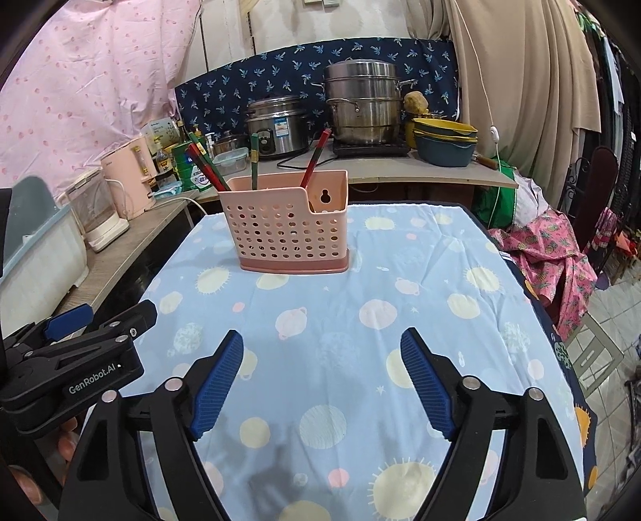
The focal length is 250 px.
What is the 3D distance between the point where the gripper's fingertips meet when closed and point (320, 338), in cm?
17.2

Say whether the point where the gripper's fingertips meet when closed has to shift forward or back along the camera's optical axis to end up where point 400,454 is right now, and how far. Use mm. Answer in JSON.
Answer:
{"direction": "forward", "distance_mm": 48}

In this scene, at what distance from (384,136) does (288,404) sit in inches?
34.17

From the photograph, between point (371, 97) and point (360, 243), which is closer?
point (360, 243)

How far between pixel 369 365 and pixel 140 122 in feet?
4.39

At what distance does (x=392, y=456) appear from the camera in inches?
6.99

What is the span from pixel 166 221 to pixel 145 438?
0.54 metres

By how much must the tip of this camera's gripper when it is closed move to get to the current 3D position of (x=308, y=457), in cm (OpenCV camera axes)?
(-1.4, 14.2, 5.7)

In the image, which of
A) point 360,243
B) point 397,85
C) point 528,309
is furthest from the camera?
point 397,85

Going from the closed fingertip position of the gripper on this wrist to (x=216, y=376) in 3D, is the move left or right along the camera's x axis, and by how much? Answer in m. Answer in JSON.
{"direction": "left", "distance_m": 0.038}

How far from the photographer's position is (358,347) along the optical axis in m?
0.28

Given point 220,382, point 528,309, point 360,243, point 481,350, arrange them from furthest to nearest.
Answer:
point 360,243 → point 528,309 → point 481,350 → point 220,382

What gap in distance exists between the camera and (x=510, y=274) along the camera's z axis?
0.34m

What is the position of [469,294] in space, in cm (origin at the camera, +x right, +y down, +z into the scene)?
(21.5, 3.7, 31.6)

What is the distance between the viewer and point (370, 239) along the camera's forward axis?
0.45 m

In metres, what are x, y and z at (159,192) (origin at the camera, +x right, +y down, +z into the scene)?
(-0.607, -0.285, 0.750)

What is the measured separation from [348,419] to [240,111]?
52.97 inches

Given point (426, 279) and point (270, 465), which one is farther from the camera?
point (426, 279)

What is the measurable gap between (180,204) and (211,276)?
1.193 feet

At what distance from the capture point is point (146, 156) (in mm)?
573

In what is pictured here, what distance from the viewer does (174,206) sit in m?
0.62

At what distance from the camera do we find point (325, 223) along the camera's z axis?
0.34 meters

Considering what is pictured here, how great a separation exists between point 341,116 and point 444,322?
76.8 cm

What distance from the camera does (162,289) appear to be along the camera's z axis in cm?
39.0

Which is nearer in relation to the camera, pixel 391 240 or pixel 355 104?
pixel 391 240

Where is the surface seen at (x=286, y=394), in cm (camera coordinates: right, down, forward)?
(-3.8, 13.5, 24.1)

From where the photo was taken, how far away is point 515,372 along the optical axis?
21.2cm
